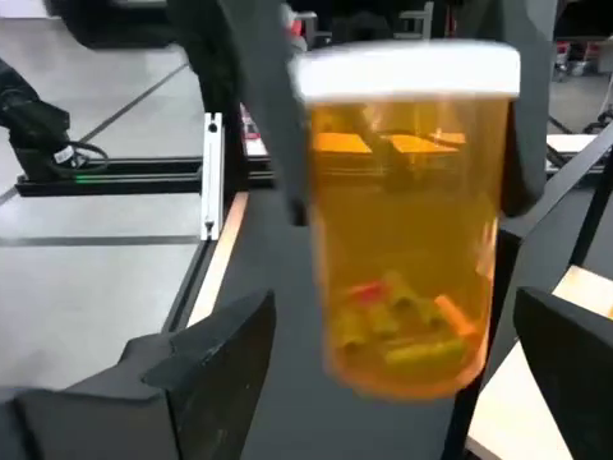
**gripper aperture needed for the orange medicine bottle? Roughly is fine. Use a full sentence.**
To fit around the orange medicine bottle, the fingers should spread 0.04 metres.

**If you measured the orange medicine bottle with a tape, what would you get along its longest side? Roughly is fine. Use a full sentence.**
A ruler laid along the orange medicine bottle would read about 0.08 metres.

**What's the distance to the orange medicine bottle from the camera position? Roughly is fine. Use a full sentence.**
The estimated depth of the orange medicine bottle from the camera is 0.08 metres.

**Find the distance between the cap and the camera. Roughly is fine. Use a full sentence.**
The camera's distance to the cap comes out to 0.07 metres.

